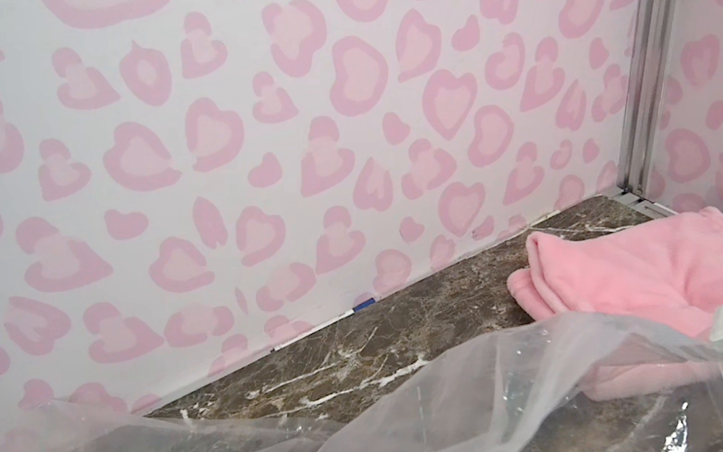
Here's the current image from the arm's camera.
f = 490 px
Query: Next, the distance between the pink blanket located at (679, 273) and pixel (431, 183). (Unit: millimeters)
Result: About 295 mm.
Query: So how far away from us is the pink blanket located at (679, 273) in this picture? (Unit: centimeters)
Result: About 48 cm.
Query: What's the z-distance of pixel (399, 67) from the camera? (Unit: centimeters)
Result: About 56 cm.
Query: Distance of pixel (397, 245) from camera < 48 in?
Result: Yep.
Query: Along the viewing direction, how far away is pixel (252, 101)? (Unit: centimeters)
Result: About 52 cm.
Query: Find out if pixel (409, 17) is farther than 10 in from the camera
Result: Yep.
